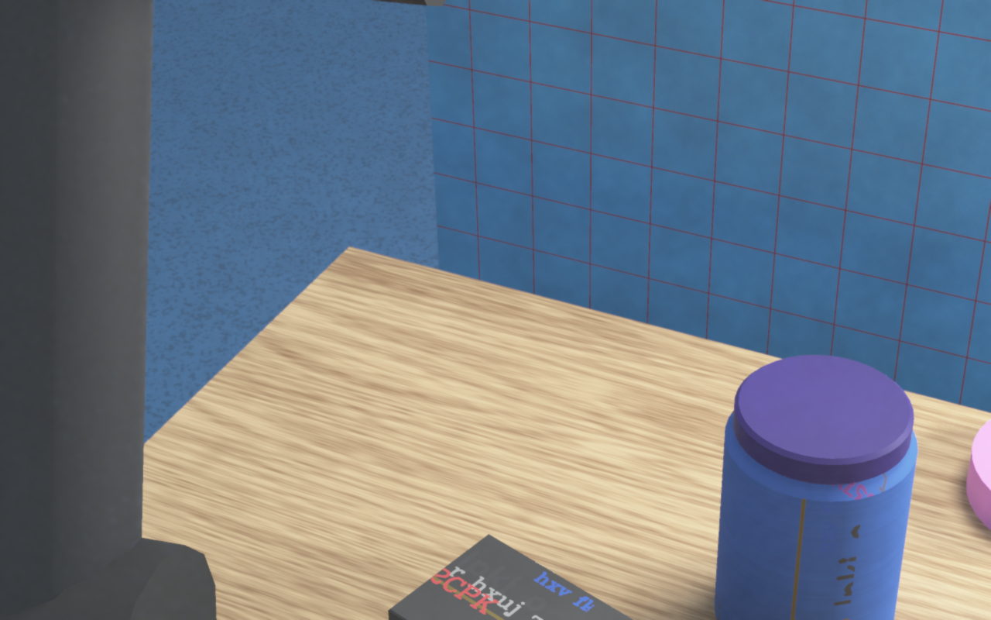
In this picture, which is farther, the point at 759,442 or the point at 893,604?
the point at 893,604

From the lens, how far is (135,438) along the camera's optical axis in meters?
0.64

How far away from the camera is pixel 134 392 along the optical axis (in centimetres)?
63.8

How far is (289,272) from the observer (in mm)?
2565

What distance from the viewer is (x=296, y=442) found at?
3.327 feet

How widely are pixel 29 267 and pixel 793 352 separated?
2.415ft

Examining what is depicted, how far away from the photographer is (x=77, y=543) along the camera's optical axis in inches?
24.80

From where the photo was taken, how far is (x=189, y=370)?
7.787 feet

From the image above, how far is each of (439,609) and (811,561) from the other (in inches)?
6.72

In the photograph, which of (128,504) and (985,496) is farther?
(985,496)

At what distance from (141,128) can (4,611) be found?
0.18m

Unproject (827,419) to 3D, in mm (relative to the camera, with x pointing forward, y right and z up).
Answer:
(803, 150, -50)

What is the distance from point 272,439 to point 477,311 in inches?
6.73

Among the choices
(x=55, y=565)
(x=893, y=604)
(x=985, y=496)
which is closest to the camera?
(x=55, y=565)

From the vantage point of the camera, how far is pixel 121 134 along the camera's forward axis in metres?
0.60

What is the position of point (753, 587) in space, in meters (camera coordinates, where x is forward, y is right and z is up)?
(0.834, 0.121, -0.130)

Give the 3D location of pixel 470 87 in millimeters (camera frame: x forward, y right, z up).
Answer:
(1245, -18, 155)

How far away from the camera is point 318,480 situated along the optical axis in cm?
98.6

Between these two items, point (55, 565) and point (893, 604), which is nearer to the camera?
point (55, 565)

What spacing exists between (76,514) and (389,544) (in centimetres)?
33.2

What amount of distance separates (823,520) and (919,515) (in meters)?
0.18

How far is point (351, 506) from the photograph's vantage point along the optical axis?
3.174 feet

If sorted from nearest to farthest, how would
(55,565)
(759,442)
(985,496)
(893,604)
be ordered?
(55,565) < (759,442) < (893,604) < (985,496)
